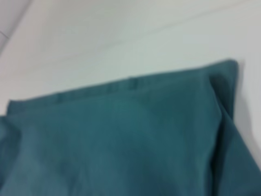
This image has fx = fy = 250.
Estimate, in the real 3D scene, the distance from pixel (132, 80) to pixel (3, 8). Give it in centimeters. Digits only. 76.0
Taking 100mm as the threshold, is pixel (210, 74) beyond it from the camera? Yes
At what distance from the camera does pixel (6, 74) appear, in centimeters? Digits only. 75.4
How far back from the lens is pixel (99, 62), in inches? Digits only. 19.2
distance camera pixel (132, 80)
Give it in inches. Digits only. 15.8
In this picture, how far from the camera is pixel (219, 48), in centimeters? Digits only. 33.4
